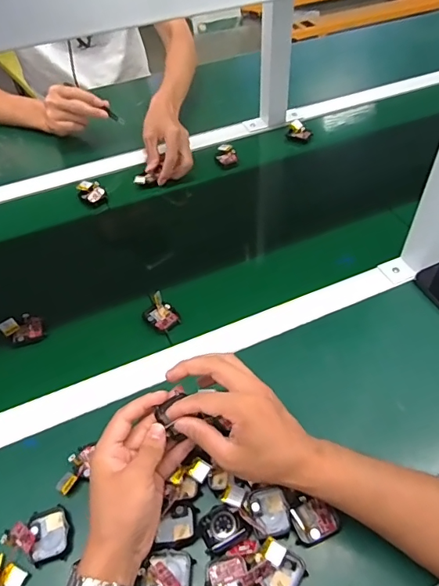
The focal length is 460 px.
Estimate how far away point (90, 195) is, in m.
0.760
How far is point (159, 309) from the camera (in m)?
0.583
